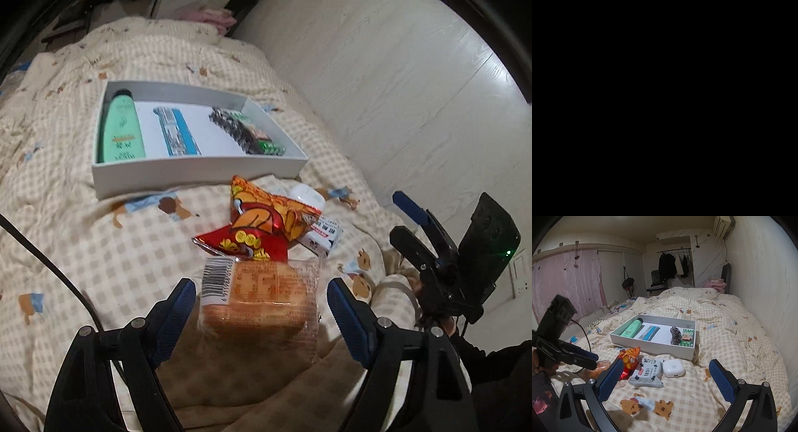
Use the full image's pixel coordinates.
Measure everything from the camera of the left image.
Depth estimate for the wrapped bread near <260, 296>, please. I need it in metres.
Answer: 0.116 m.
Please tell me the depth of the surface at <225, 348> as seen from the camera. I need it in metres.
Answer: 0.118 m.
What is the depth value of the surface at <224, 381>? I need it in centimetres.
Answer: 10.4 cm.
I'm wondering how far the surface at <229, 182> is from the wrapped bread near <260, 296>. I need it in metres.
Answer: 0.144 m.
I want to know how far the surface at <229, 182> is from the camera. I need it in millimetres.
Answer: 223 mm.
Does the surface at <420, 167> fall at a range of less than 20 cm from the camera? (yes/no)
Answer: No.
